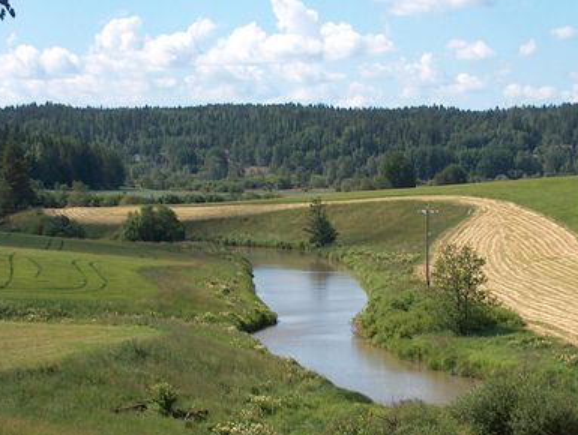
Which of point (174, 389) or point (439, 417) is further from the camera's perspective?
point (174, 389)

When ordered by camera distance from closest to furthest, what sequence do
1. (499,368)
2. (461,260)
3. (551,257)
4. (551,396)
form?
(551,396), (499,368), (461,260), (551,257)

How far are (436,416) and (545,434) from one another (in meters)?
3.28

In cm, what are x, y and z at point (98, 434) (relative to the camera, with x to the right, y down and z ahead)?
(-551, 628, 3140)

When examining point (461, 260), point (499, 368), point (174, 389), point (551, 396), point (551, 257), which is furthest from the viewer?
point (551, 257)

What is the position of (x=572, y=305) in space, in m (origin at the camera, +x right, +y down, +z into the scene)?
(15.32, 4.72, 57.48)

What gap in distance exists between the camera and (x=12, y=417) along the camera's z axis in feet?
102

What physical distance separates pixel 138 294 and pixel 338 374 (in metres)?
19.5

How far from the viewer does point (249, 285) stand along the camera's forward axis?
253ft

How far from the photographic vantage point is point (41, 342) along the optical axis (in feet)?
137

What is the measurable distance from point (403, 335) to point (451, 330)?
2628mm

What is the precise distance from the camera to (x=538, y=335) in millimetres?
50320

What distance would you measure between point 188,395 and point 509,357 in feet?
52.4

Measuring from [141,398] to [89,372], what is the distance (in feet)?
7.39

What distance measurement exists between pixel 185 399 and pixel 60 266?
130 ft

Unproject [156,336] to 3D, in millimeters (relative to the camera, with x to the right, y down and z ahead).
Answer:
(-5415, 4914, 44710)

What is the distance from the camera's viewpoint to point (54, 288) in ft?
208

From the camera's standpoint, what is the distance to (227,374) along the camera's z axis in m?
41.7

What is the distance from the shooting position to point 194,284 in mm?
71316

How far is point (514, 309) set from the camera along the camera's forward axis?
57.6 metres

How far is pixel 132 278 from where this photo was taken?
7016 centimetres

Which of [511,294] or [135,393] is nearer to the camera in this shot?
[135,393]

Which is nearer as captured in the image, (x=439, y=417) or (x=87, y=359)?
(x=439, y=417)
